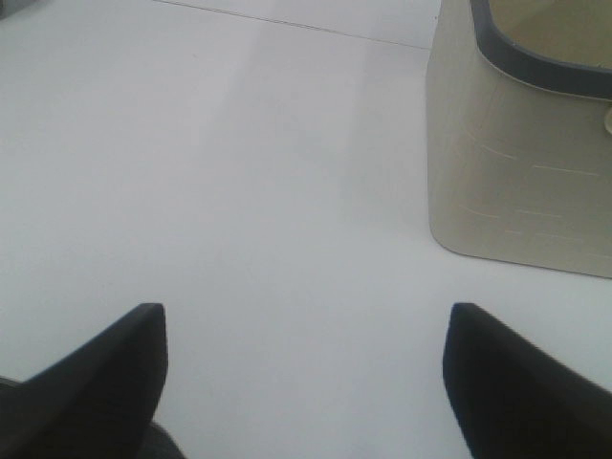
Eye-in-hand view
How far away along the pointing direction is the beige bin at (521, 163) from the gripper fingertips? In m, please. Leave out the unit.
0.240
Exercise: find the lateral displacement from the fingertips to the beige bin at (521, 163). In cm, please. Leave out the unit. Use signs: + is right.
16.3
